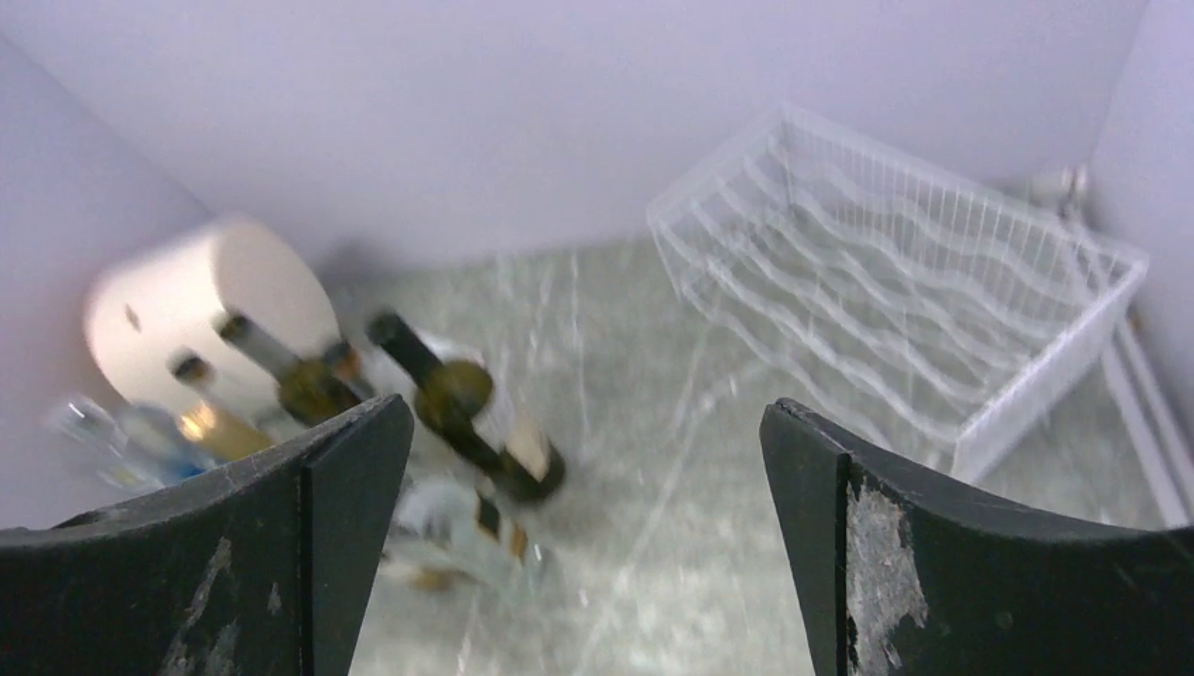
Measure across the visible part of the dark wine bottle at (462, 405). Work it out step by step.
Physical span ≈ 6.7 cm
Opposite edges: (437, 433), (490, 375)
Span in the image = √((490 − 437)² + (433 − 375)²) = 79 px
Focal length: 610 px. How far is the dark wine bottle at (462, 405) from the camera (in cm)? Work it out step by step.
Distance = focal length × physical span / span in the image = 610 × 6.7 / 79 = 51.7 cm
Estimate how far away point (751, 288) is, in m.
0.730
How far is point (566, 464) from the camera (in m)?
0.678
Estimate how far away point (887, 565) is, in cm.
8.3
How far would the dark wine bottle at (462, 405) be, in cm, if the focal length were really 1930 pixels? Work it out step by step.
Distance = focal length × physical span / span in the image = 1930 × 6.7 / 79 = 163.7 cm
